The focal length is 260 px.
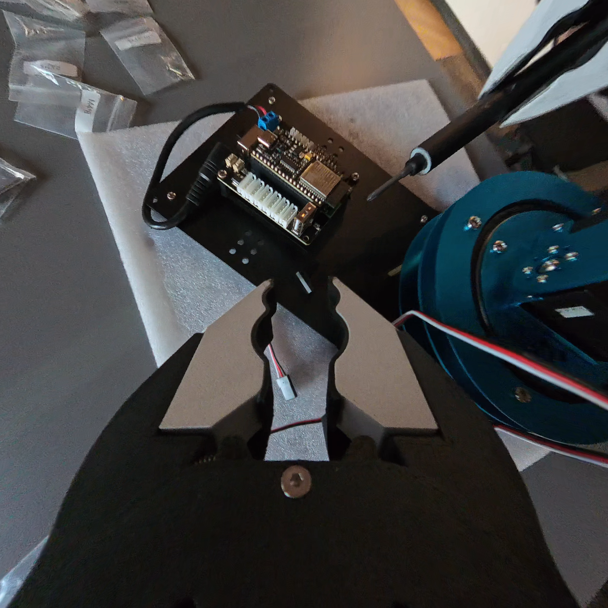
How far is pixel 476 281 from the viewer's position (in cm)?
10.8

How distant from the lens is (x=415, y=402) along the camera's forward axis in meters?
0.069

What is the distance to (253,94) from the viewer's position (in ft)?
0.652

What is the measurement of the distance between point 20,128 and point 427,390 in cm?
27.0

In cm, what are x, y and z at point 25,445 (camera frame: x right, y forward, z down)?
(-14.5, 13.3, 7.4)

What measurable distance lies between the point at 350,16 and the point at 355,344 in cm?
31.4

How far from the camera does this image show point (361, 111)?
211mm

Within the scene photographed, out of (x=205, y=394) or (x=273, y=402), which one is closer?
(x=205, y=394)

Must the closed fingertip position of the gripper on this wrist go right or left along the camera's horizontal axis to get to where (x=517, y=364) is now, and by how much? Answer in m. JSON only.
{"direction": "right", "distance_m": 0.053}

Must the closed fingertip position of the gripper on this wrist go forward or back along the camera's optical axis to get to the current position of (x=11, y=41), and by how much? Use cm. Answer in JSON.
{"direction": "forward", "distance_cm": 1.9}

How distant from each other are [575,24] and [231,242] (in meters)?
0.256

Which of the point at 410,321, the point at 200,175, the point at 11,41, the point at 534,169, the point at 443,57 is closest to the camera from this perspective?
the point at 410,321

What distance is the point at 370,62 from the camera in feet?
0.746

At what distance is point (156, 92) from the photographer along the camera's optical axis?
0.184m

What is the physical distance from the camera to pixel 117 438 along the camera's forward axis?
0.202 feet

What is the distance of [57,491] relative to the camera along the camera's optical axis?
131 millimetres

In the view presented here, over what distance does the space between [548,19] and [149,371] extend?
0.292m

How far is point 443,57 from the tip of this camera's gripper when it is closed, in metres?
2.548

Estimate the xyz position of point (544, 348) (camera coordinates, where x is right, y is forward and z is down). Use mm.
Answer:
(98, 105, 18)

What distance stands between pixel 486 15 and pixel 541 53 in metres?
0.456

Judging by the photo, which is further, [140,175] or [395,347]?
[140,175]

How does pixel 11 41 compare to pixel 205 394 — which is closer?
pixel 205 394

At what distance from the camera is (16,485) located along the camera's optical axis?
0.129 meters

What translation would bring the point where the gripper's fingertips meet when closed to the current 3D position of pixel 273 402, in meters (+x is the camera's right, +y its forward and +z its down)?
(-0.018, 0.002, 0.074)

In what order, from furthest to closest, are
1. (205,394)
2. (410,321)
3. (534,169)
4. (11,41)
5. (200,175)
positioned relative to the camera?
(534,169) → (11,41) → (200,175) → (410,321) → (205,394)

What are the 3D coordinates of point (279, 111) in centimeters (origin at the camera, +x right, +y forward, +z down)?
(-1.8, 18.5, -13.9)

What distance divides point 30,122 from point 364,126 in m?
0.231
